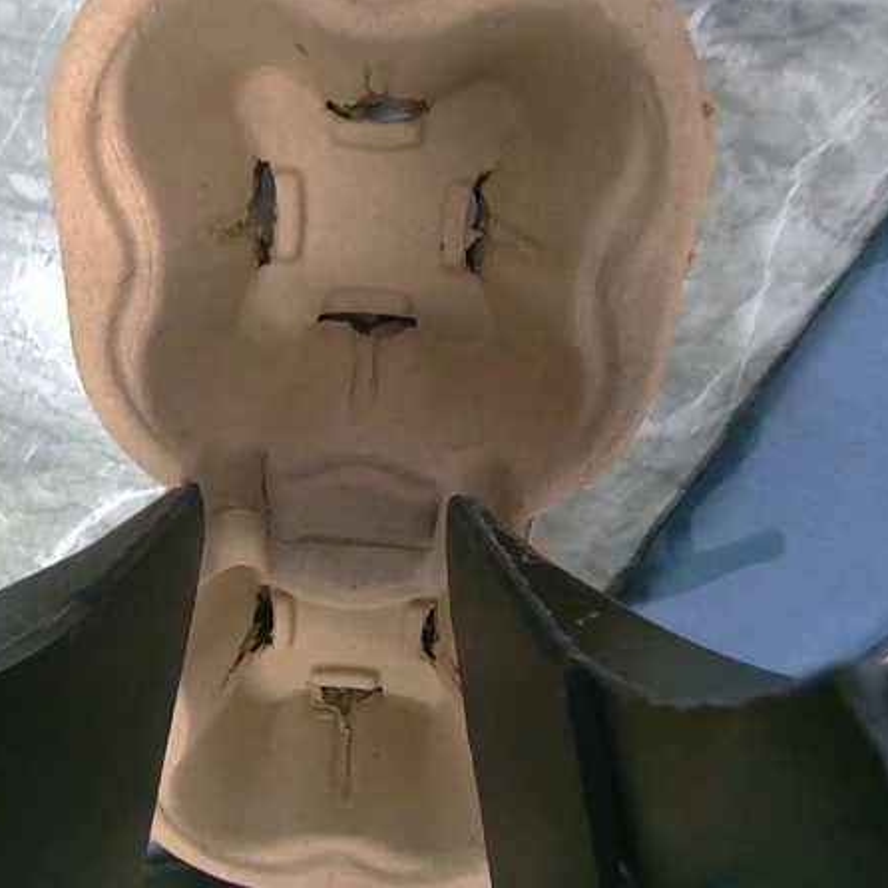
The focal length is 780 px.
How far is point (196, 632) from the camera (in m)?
0.175
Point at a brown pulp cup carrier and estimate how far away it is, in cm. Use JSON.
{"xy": [381, 176], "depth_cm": 16.3}
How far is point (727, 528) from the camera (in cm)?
22.0
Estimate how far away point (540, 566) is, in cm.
10.4
